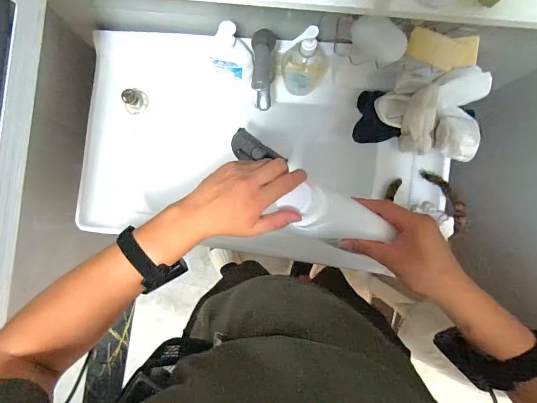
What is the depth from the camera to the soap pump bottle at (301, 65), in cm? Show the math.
Opposite edges: (307, 27), (306, 95)
Real span parallel to the image plane ≈ 13.6 cm
Apparent span = √((307 - 306)² + (95 - 27)²) = 68 px
Focal length ≈ 320 px
Depth = focal length · real span / apparent span = 320 · 13.6 / 68 = 64.0 cm
